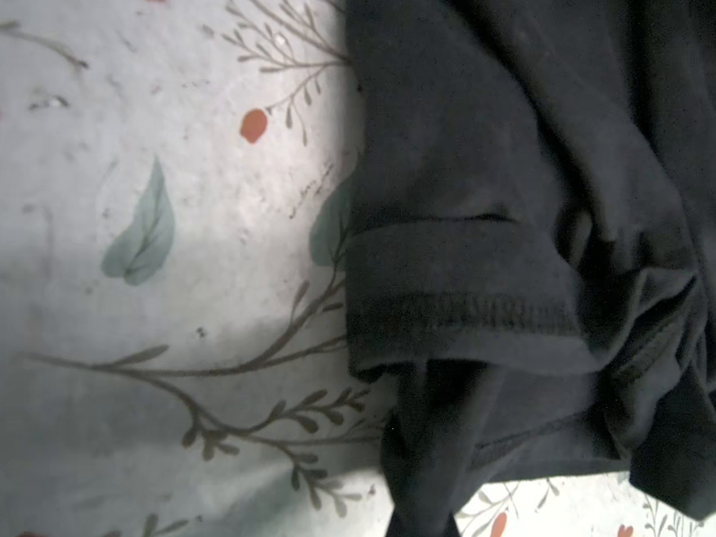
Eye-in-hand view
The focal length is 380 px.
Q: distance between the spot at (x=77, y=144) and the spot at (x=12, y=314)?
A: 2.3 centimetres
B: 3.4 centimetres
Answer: B
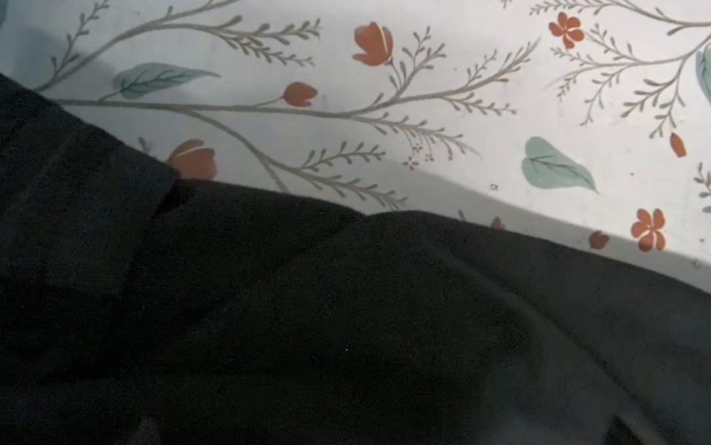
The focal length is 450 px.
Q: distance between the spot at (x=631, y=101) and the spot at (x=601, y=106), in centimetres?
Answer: 1.5 centimetres
